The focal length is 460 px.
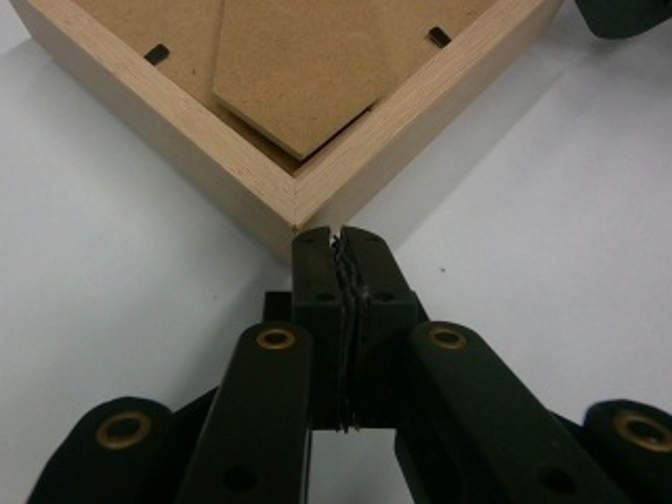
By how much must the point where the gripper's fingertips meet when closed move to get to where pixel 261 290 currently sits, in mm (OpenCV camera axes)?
(-19, 3, 8)

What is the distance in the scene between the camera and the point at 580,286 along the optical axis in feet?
0.43

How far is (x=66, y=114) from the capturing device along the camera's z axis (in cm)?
14.2

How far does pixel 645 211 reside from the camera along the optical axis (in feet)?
0.47

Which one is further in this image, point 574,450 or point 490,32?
point 490,32

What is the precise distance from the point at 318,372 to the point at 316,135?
0.259 feet

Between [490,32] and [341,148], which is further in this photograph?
[490,32]

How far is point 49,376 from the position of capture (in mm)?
108

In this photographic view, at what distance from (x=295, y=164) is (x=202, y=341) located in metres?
0.06

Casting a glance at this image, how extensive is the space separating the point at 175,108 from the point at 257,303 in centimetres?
5.3

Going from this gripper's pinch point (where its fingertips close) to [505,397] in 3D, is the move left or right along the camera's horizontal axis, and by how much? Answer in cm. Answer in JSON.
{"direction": "right", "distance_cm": 2.3}

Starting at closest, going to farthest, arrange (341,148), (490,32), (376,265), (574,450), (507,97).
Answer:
(574,450)
(376,265)
(341,148)
(490,32)
(507,97)

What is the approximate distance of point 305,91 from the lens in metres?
0.14

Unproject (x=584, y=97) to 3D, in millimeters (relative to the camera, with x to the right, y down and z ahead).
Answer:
(82, -52, 160)

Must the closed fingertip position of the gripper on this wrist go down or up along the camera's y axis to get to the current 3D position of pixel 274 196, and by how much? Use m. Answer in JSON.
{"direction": "up", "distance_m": 0.019}

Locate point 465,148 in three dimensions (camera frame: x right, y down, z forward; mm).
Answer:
(40, -33, 147)

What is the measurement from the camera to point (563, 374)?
119 millimetres

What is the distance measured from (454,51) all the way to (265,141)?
0.193 ft

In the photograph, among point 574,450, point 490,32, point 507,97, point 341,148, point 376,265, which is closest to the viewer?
point 574,450

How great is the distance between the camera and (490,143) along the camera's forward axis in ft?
0.49

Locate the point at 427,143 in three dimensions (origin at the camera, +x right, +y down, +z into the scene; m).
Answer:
(0.028, -0.033, 0.143)

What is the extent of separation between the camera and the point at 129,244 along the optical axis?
0.12 m

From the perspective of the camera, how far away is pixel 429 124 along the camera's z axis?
4.88 inches

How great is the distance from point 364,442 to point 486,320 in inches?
1.77

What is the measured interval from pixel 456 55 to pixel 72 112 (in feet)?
0.40

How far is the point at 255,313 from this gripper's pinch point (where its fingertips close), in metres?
0.02
